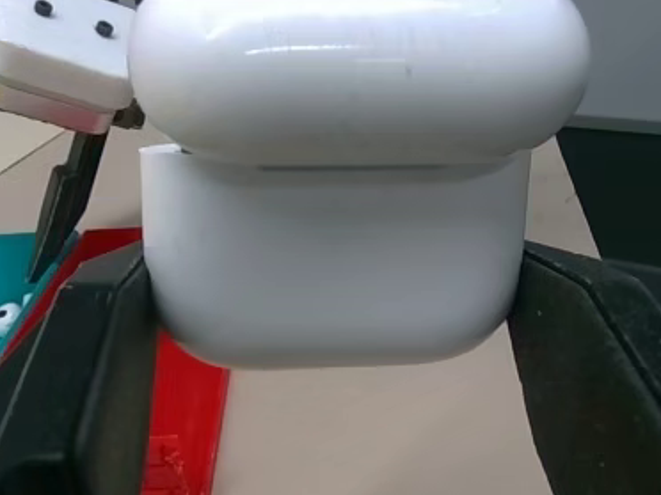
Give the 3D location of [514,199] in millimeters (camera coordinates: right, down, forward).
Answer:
(22, -6, 88)

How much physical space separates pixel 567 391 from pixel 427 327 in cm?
1.8

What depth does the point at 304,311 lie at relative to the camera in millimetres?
87

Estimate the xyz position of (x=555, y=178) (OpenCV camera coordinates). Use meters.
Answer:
(0.130, -0.041, 0.422)

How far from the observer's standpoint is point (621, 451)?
0.069m

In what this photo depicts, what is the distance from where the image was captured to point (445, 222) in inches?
3.39

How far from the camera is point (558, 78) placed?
0.243 ft

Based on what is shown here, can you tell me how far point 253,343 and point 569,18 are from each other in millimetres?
52

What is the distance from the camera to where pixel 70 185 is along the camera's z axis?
0.954 feet

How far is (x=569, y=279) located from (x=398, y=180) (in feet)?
0.075

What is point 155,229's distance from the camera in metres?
0.086

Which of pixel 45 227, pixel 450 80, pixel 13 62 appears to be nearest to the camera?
pixel 450 80

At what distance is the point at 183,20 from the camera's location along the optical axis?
0.068 meters

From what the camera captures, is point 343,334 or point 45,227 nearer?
point 343,334

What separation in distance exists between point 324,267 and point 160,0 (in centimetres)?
3.6

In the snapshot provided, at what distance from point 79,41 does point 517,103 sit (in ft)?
0.596

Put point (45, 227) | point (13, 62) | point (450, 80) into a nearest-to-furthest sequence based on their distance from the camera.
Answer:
point (450, 80) < point (13, 62) < point (45, 227)

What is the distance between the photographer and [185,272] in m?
0.085

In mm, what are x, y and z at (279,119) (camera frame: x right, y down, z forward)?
(-5, -13, 71)

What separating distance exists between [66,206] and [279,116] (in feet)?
0.808

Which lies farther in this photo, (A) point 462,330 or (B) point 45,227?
(B) point 45,227

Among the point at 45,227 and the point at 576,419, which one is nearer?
the point at 576,419

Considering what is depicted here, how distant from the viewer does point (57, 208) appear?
29.0 centimetres
